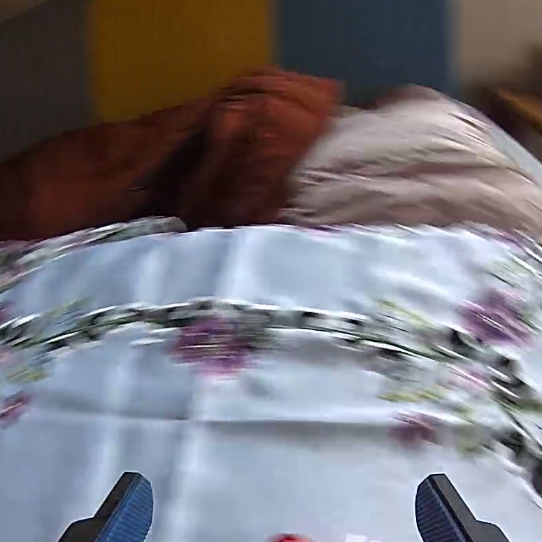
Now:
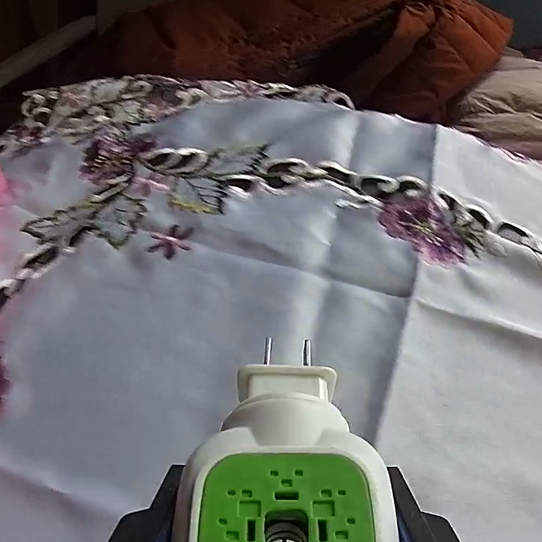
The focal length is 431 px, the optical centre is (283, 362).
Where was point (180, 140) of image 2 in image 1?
[24, 307]
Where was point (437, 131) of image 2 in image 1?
[240, 235]
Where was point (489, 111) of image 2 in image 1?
[315, 184]
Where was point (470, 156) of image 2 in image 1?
[268, 251]
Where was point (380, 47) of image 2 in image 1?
[205, 155]
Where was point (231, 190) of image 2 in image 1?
[54, 352]
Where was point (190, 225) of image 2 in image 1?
[25, 392]
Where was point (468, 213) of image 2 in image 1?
[260, 315]
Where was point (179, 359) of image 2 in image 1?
[21, 507]
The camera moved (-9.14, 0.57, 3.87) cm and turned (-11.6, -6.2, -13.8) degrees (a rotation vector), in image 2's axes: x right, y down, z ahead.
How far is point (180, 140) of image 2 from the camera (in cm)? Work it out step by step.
Same point in image 1: (24, 307)
Lens distortion: too large to triangulate
Estimated depth ≈ 28.8 cm
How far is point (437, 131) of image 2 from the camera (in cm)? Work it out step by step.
Same point in image 1: (240, 235)
Lens distortion: too large to triangulate
Estimated depth ≈ 30.7 cm
